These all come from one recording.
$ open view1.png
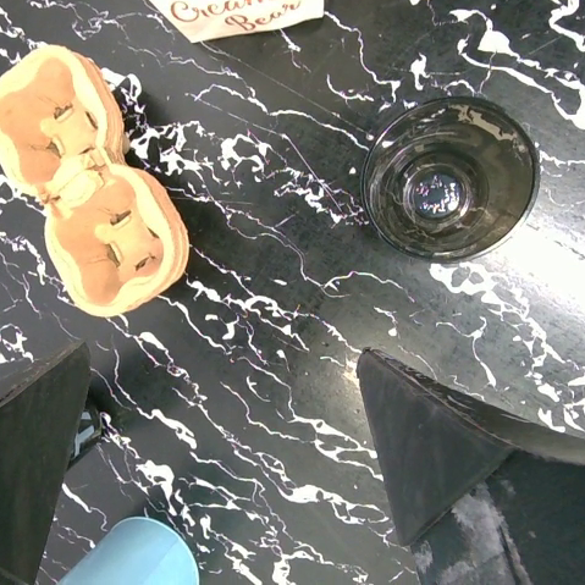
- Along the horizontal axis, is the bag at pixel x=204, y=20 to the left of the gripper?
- Yes.
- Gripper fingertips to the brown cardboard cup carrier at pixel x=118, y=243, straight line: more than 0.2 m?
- Yes.
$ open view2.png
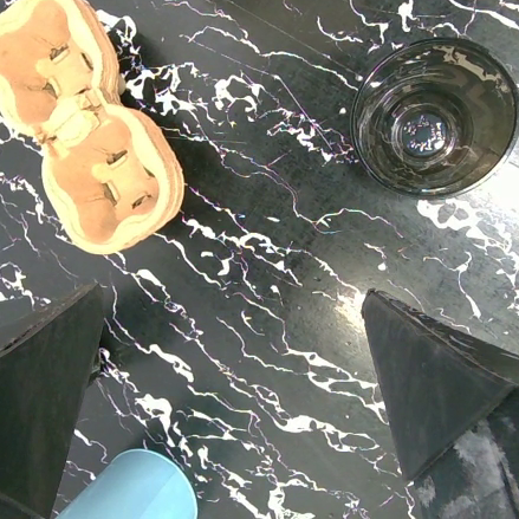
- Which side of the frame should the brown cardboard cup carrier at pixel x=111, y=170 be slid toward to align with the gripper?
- Right.
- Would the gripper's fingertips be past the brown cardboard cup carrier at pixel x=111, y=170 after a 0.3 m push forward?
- Yes.
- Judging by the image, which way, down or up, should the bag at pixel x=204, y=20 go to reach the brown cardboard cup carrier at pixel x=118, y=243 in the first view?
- Down.
